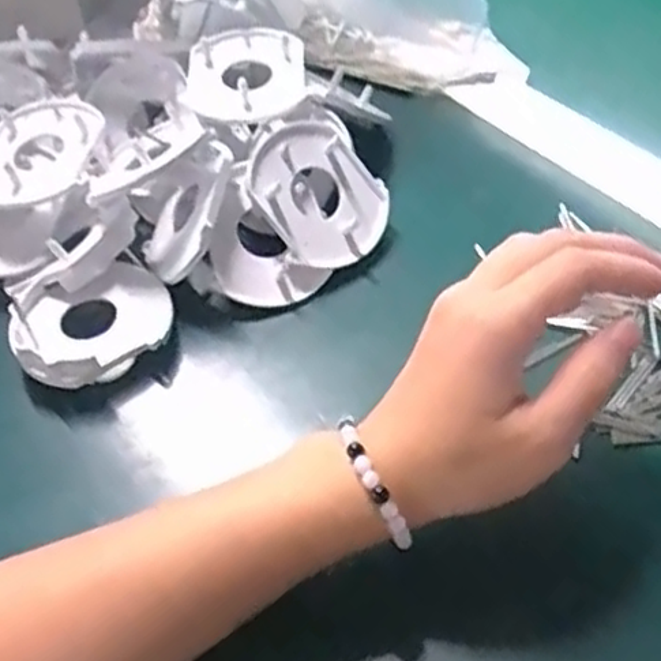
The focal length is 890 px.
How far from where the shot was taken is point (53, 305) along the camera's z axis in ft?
1.326

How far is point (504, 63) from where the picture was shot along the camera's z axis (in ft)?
1.759

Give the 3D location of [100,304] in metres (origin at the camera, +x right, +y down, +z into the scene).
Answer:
(-0.105, -0.012, 0.409)

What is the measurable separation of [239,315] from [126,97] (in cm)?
13.1

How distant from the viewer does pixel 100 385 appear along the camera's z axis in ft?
1.271

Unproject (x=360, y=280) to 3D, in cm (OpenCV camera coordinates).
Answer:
(1.4, -2.4, 42.4)

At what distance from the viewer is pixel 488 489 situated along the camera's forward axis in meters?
0.278

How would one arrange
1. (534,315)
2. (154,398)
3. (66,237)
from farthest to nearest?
(66,237)
(154,398)
(534,315)

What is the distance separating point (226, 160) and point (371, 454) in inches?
7.05

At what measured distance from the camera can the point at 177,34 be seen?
499 millimetres

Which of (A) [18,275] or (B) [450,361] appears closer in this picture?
(B) [450,361]

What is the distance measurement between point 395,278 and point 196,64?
0.149 metres

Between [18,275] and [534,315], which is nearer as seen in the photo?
[534,315]

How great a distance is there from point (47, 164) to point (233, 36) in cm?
11.6

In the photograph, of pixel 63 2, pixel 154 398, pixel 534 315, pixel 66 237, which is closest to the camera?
pixel 534 315

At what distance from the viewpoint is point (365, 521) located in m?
0.282

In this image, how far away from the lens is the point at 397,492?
282 millimetres

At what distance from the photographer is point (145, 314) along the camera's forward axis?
0.405 meters

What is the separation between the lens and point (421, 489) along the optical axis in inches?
11.05

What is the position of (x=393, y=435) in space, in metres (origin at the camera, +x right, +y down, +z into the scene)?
(0.021, 0.034, 0.288)

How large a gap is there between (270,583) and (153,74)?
274 millimetres

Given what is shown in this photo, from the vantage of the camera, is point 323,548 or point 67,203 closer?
point 323,548

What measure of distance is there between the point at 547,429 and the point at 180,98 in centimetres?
26.1
